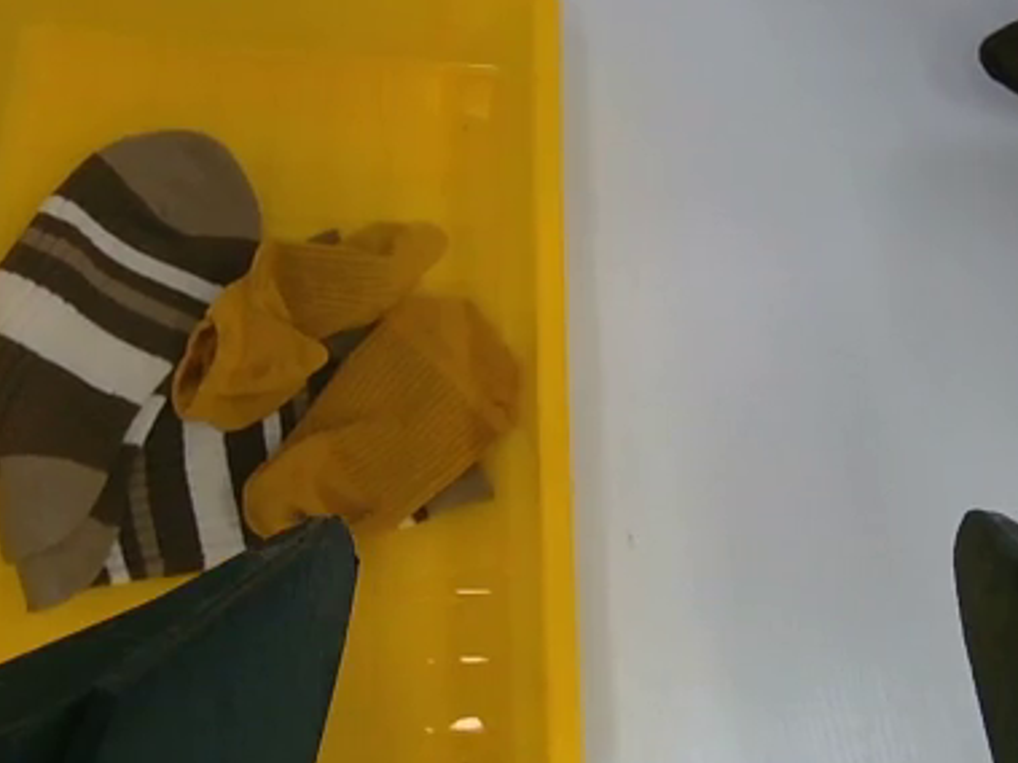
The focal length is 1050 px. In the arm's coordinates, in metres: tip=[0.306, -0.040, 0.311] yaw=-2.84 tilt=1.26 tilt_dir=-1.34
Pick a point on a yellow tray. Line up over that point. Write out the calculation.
Yellow tray: at (374, 81)
Where the gripper would land: (494, 723)
Gap right in the image ≈ -0.075 m
Gap up in the image ≈ 0.288 m
Image right, in the arm's axes = (cos(yaw), sin(yaw)) = (cos(-2.84), sin(-2.84)) = (-0.955, -0.297)
Image up, in the arm's axes = (-sin(yaw), cos(yaw)) = (0.297, -0.955)
Move = gap right · image right + gap up · image up = -0.075 · (-0.955, -0.297) + 0.288 · (0.297, -0.955) = (0.157, -0.253) m
Goal = tip + move = (0.306, -0.040) + (0.157, -0.253) = (0.463, -0.293) m
Length of the move = √(0.157² + (-0.253)²) = 0.298 m
Already lined up (within 0.02 m)? 0.298 ≥ 0.02, so no
